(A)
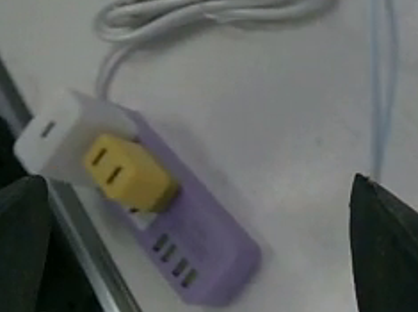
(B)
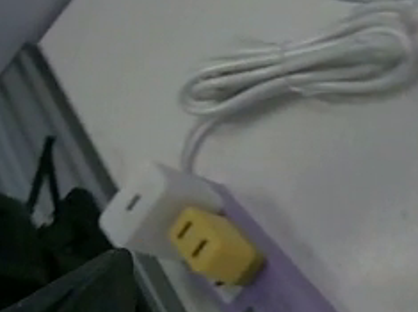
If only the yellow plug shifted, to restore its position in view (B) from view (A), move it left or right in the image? right
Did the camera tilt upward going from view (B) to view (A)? no
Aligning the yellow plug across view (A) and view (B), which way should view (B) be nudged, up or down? up
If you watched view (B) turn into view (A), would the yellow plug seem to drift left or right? left
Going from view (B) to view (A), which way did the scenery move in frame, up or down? up
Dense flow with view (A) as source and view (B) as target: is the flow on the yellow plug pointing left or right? right
